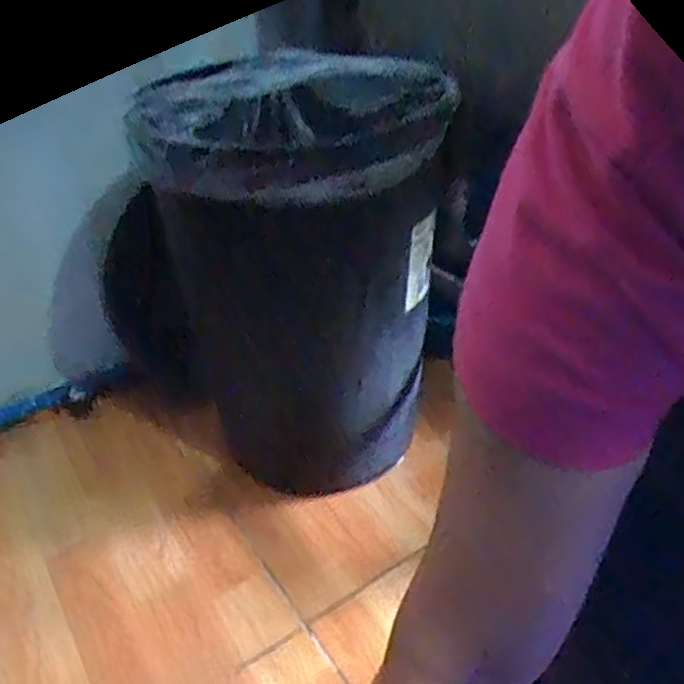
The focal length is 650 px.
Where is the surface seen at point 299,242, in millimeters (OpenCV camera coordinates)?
(-41, -97, 632)

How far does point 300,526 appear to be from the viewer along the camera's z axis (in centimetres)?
91.9

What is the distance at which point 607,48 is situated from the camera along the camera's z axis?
0.683 ft

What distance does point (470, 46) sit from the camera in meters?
0.944

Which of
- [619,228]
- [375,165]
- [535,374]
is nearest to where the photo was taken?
[619,228]

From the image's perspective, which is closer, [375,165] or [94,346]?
[375,165]

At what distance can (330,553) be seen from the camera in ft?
3.081

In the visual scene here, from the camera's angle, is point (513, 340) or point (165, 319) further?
point (165, 319)

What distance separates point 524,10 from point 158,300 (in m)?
0.748

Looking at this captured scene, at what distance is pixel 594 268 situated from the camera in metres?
0.221

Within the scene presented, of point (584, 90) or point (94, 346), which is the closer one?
point (584, 90)

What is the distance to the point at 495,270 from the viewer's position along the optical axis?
0.261 meters

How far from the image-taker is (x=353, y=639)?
757 mm

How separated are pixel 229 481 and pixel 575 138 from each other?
850 mm

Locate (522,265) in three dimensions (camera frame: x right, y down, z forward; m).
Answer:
(0.068, -0.029, 0.246)

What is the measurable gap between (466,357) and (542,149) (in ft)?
0.291

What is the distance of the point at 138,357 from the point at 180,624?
0.525 meters

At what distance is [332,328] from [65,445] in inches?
26.41

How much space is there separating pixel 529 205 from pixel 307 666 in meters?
0.656

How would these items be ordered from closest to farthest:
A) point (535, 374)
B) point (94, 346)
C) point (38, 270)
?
1. point (535, 374)
2. point (38, 270)
3. point (94, 346)

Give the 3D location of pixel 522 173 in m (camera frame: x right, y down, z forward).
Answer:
(0.067, -0.063, 0.242)

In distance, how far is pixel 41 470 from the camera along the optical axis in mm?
1165

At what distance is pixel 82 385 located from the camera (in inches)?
46.39
